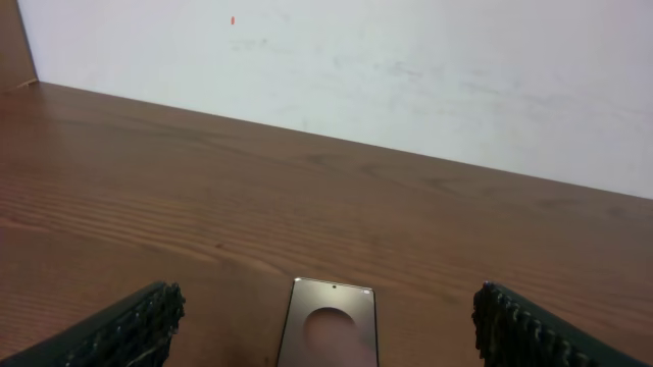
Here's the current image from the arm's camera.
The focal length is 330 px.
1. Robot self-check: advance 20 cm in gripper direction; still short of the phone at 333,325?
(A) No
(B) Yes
A
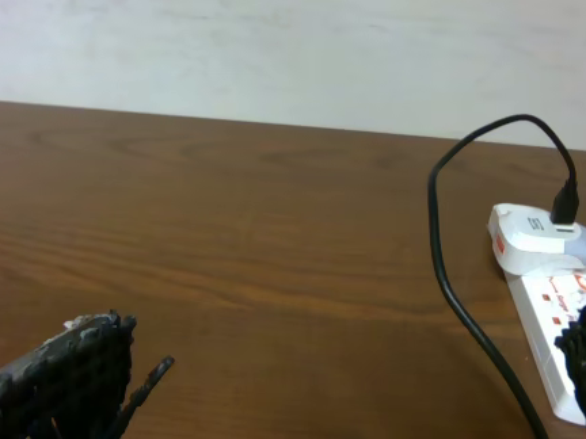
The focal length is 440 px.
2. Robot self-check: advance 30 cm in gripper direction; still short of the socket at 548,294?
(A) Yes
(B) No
B
